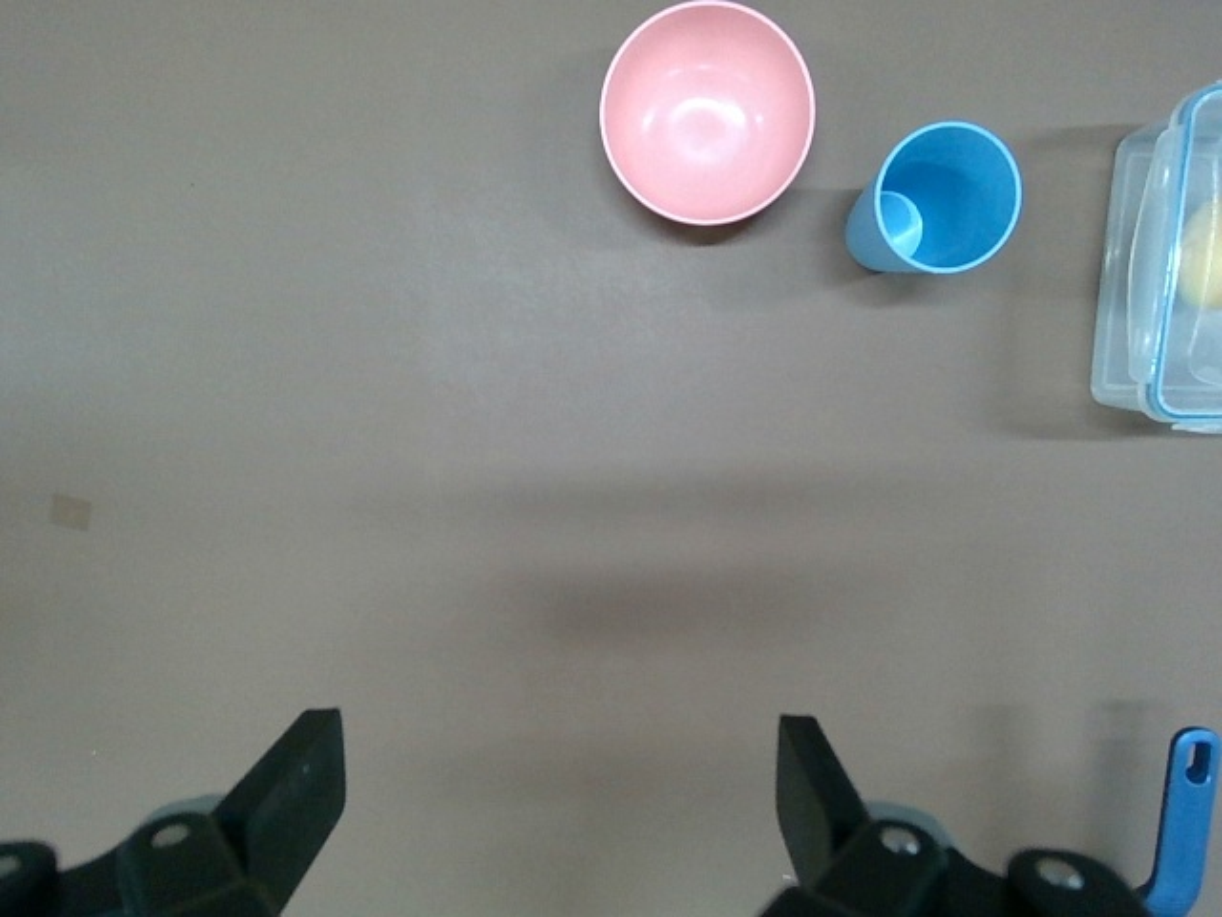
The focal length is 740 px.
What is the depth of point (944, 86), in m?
0.508
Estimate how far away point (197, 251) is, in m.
0.529
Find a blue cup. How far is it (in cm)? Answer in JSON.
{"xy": [940, 209], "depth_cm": 48.8}
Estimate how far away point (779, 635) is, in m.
0.561
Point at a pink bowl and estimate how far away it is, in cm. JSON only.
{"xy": [707, 113], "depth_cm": 49.8}
